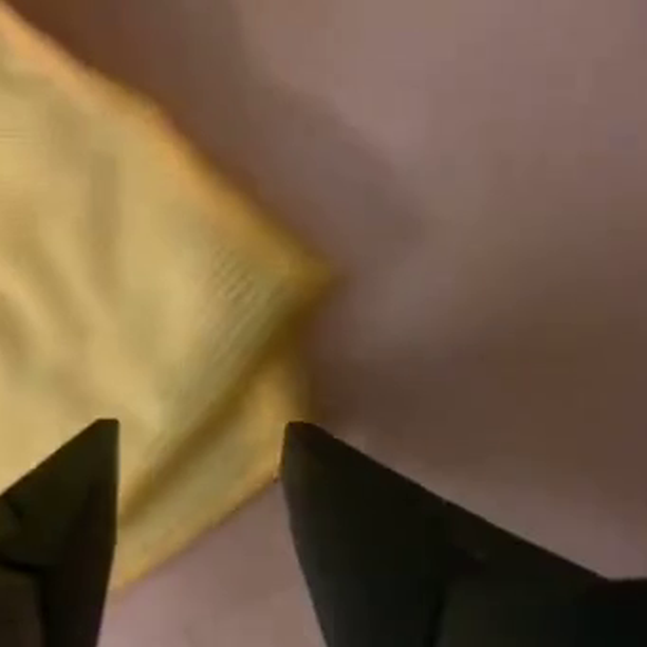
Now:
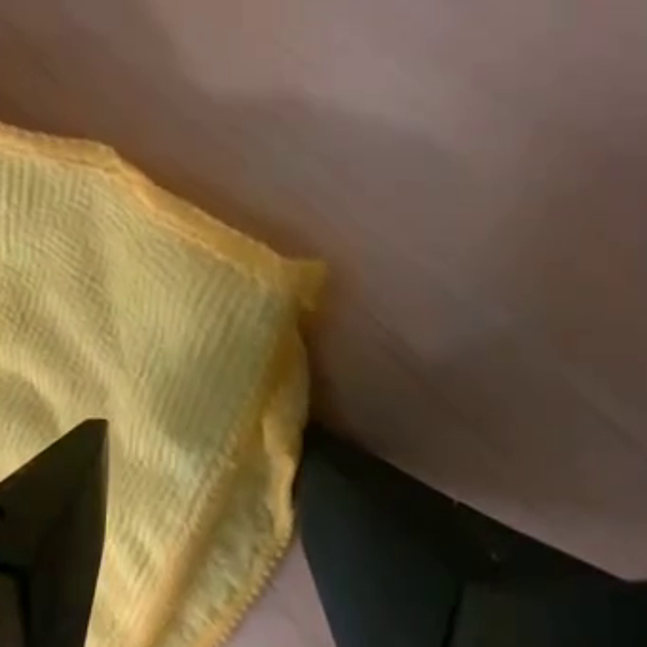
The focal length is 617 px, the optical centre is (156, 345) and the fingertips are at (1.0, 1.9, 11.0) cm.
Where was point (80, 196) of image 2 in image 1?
[115, 143]
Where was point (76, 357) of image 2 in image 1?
[71, 292]
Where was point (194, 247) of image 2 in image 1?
[216, 223]
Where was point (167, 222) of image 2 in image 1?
[195, 194]
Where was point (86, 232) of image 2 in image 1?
[111, 179]
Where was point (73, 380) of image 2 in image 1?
[62, 313]
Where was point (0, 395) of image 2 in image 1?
out of view
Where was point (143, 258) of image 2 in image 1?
[162, 215]
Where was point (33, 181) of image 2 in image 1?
[74, 116]
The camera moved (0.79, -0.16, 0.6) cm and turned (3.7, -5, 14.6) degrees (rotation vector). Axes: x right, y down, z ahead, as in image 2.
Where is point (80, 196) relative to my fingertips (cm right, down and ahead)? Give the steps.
Same point in image 1: (115, 143)
Lens distortion: small
With the camera's turn undone = (115, 143) rotated by (-3.7, 5, -14.6) degrees = (125, 196)
Parallax in x = 125 - 80 = 45 px
Pixels from centre = 125 - 156 = -31 px
Depth = (focal length * move right - pixels from centre * move ahead) / parallax = (617 * 0.79 - (-31) * 0.6) / 45 = (487.43 - (-18.6)) / 45 = 506.03 / 45 = 11.2 cm
Right of the camera = (x - centre x) * depth / focal length = (80 - 156) * 11.2 / 617 = -1.4 cm
Down from the camera = (y - centre y) * depth / focal length = (196 - 345) * 11.2 / 617 = -2.7 cm
From the fingertips = (right, down, depth) - fingertips = (-1.4, -2.7, 11.2) - (1.0, 1.9, 11.0) = (-2.4, -4.6, 0.2) cm
Between the fingers? no
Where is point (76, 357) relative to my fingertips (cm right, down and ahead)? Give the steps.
Same point in image 1: (71, 292)
Lens distortion: small
With the camera's turn undone = (71, 292) rotated by (-3.7, 5, -14.6) degrees = (119, 348)
Parallax in x = 119 - 76 = 43 px
Pixels from centre = 119 - 156 = -37 px
Depth = (focal length * move right - pixels from centre * move ahead) / parallax = (617 * 0.79 - (-37) * 0.6) / 43 = (487.43 - (-22.2)) / 43 = 509.63 / 43 = 11.9 cm
Right of the camera = (x - centre x) * depth / focal length = (76 - 156) * 11.9 / 617 = -1.5 cm
Down from the camera = (y - centre y) * depth / focal length = (357 - 345) * 11.9 / 617 = 0.2 cm
From the fingertips = (right, down, depth) - fingertips = (-1.5, 0.2, 11.9) - (1.0, 1.9, 11.0) = (-2.5, -1.7, 0.9) cm
Between the fingers? maybe
